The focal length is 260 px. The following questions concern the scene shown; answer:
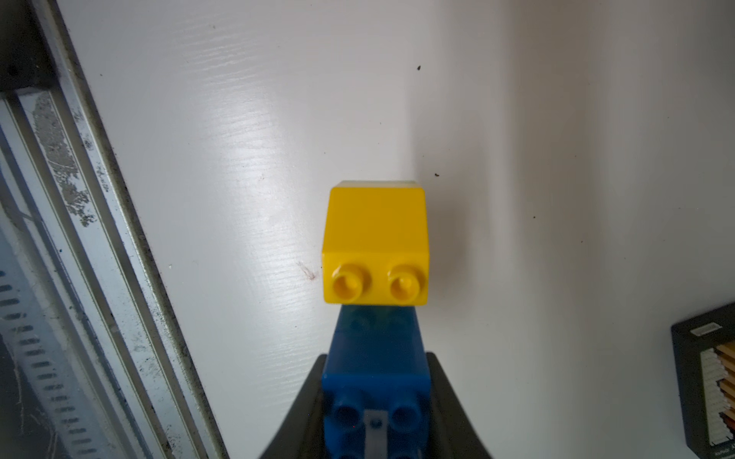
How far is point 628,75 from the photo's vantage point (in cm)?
18.2

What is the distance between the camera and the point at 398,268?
8.0 cm

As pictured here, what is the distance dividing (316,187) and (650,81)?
0.25 m

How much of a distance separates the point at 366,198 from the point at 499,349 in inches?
8.24

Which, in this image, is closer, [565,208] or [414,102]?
[414,102]

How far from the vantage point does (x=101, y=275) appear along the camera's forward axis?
0.652 feet

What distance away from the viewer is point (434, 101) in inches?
7.09

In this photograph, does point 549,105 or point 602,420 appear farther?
point 602,420

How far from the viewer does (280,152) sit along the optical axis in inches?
7.21

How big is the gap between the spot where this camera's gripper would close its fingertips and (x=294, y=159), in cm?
14.4

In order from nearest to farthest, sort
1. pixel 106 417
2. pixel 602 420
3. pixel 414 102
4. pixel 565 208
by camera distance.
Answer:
pixel 414 102 → pixel 565 208 → pixel 106 417 → pixel 602 420

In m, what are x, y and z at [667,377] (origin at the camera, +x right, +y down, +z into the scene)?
(0.281, 0.133, 0.243)

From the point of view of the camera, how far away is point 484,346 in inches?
9.01

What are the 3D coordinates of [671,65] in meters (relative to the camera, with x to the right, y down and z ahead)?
(0.214, -0.107, 0.182)

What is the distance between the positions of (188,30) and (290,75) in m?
0.07

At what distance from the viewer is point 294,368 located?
225 millimetres

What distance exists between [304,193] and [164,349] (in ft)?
0.57

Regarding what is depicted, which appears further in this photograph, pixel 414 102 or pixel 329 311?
pixel 329 311

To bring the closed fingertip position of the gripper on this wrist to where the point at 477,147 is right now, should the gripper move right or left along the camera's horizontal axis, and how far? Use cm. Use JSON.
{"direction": "right", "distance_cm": 7.4}

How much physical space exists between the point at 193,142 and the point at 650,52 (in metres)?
0.33

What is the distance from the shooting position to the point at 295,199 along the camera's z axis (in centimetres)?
19.1

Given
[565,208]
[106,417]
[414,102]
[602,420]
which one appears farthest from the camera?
[602,420]

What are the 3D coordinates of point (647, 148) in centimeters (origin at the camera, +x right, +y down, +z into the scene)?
(21.0, -5.5, 19.5)

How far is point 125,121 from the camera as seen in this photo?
6.90 inches

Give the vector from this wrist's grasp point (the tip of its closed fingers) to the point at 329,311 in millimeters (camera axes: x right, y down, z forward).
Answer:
(-38, 15, 120)

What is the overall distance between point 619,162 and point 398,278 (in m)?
0.22

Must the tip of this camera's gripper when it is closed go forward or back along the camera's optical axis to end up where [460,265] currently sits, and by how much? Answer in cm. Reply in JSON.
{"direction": "forward", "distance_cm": 11.5}
